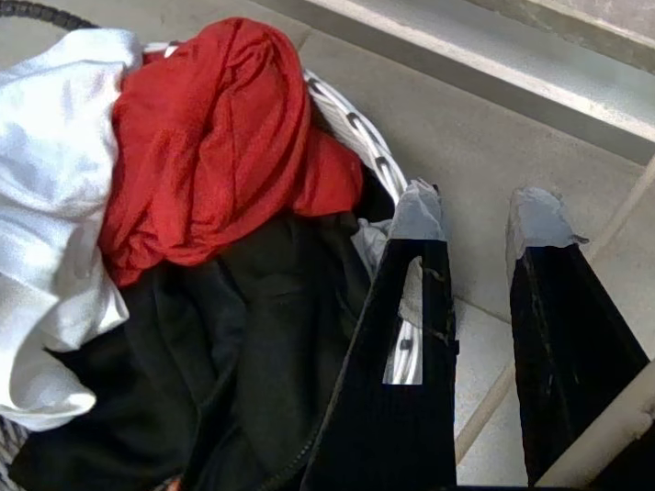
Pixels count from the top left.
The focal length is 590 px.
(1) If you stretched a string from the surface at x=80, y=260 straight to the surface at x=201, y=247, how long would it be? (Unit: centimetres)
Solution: 7.1
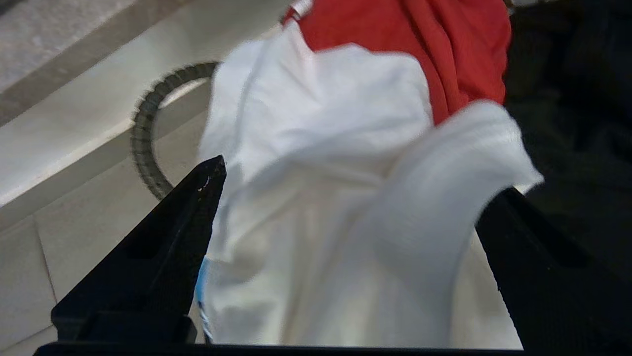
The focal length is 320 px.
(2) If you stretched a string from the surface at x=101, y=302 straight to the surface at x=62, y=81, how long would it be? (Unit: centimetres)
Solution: 44.7
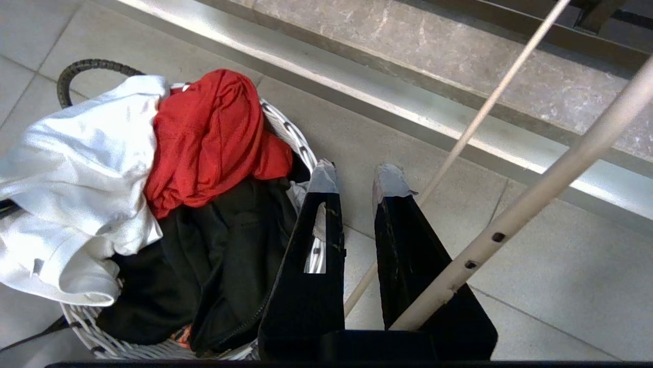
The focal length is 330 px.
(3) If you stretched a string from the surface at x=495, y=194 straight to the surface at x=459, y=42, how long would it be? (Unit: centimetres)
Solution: 35.2
